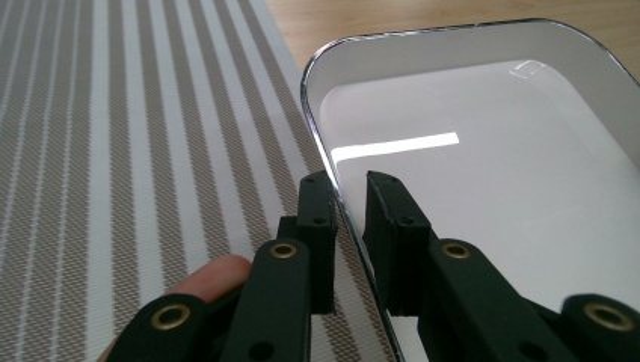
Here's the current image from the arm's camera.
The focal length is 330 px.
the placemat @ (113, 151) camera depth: 20.1cm.
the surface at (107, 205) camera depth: 18.0cm.
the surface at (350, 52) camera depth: 20.9cm.
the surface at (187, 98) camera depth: 23.3cm.
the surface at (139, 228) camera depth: 17.5cm.
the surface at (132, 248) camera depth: 16.8cm.
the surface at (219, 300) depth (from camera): 6.7cm.
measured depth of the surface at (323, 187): 10.1cm.
